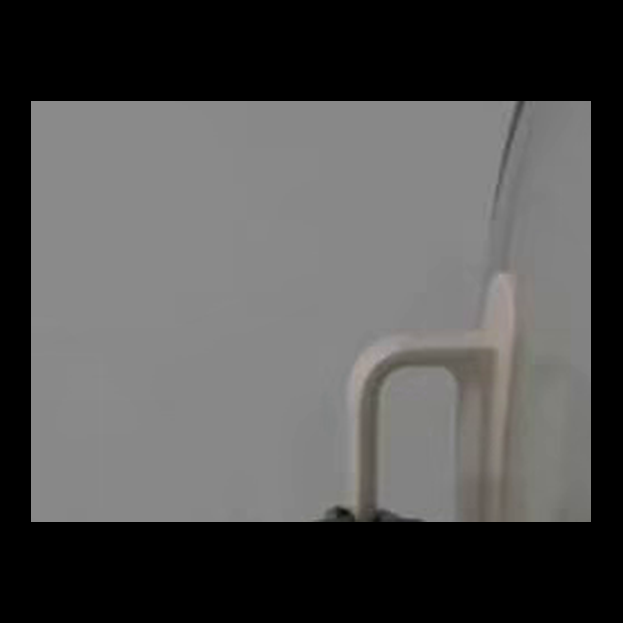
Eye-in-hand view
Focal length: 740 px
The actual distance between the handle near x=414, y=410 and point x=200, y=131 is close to 26.0 cm.
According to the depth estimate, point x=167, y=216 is 55.4 cm from the camera.
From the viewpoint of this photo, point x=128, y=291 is 56.7 cm away.
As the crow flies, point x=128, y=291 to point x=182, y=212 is 7.4 cm.
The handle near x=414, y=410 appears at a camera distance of 56.3 cm.
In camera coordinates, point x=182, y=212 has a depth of 55.2 cm.
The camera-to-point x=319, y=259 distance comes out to 54.9 cm.
